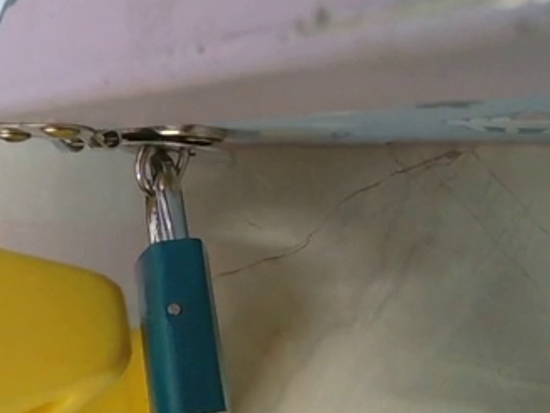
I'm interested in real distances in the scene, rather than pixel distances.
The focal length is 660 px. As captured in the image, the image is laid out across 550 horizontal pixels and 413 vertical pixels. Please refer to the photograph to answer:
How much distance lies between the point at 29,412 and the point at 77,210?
13.9cm

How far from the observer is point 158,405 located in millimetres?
85

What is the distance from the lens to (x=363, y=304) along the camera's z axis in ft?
0.41

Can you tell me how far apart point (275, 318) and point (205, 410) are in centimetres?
5.9

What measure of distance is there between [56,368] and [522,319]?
2.72 inches

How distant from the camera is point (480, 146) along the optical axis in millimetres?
110

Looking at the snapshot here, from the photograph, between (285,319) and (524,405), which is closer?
(524,405)

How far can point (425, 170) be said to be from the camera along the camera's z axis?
11.7cm

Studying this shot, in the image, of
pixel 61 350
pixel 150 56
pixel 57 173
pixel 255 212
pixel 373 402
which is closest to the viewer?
pixel 150 56

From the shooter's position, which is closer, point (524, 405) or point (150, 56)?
point (150, 56)

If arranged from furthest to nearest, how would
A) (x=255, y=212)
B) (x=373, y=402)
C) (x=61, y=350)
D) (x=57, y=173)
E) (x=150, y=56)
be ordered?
(x=57, y=173), (x=255, y=212), (x=373, y=402), (x=61, y=350), (x=150, y=56)

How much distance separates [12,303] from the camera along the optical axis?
0.277 feet

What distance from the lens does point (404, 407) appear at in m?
0.12

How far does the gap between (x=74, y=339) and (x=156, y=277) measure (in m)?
0.01

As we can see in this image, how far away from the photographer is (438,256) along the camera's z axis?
115mm

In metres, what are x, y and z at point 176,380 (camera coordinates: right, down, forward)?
(-0.013, 0.023, 0.085)

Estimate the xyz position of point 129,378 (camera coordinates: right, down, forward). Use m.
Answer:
(-0.028, 0.033, 0.123)

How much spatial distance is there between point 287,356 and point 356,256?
29mm

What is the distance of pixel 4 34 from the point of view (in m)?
0.07

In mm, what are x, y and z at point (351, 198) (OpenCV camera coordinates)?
(14, -1, 129)

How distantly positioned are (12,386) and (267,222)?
7.7 cm

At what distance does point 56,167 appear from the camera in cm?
23.1

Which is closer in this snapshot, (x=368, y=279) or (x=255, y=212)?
(x=368, y=279)
